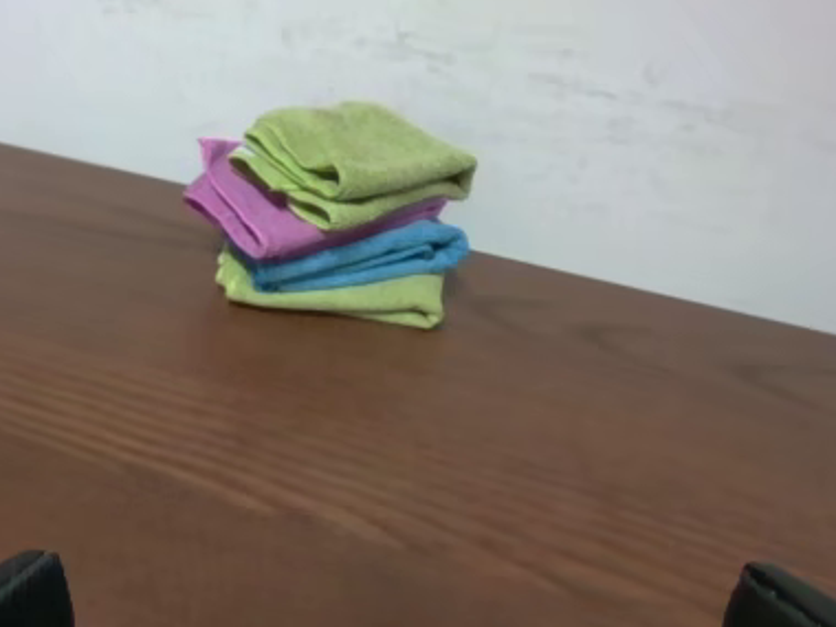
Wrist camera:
TCP approach distance the cloth at [271, 236]	35.3 centimetres
side offset from the jaws to the cloth at [271, 236]	7.6 centimetres left
